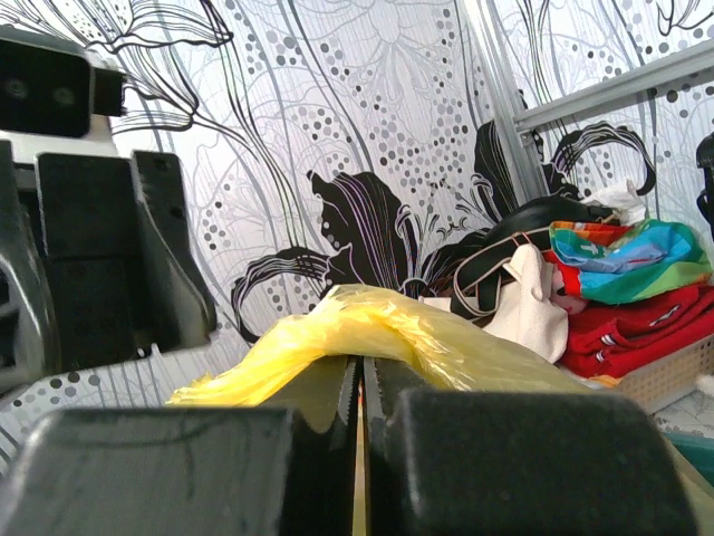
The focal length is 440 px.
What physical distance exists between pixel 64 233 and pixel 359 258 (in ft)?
2.008

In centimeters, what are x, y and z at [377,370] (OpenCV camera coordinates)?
(0.4, 2.1, 9.7)

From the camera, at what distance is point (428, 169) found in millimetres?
798

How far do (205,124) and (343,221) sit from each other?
0.865 feet

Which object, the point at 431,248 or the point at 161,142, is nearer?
the point at 161,142

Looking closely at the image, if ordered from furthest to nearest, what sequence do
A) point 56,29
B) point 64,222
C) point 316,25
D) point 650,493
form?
point 316,25 → point 56,29 → point 64,222 → point 650,493

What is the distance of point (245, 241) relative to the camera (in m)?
0.692

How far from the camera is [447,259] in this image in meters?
0.833

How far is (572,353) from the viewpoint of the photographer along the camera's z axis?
56.0 cm

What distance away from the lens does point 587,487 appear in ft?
0.100

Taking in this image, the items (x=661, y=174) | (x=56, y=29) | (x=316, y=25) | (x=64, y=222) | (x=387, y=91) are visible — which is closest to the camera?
(x=64, y=222)

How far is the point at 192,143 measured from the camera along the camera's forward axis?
64.9 cm

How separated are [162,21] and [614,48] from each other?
2.149 ft

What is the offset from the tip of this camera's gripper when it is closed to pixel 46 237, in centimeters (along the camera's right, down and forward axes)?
(-11.9, -3.2, 1.4)

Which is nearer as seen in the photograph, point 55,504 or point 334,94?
point 55,504

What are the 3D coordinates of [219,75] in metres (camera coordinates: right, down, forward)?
(-0.211, -0.301, 0.652)

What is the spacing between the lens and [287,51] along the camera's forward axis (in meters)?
0.683

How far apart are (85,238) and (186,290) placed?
4.7 centimetres

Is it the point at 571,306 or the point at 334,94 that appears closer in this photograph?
the point at 571,306

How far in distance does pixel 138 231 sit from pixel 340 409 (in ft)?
0.472

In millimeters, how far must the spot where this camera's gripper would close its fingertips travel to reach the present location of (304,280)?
592

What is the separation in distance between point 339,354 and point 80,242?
0.125 metres

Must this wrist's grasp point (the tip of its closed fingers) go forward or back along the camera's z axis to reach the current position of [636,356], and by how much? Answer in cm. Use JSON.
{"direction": "forward", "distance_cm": 34.3}

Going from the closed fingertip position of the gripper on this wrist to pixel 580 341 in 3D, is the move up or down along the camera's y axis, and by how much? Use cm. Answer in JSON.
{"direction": "down", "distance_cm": 6.7}

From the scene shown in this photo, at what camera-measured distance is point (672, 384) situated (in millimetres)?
525

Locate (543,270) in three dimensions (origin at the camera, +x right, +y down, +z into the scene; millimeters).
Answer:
(269, -5, 627)

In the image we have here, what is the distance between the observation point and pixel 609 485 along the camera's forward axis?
3.0cm
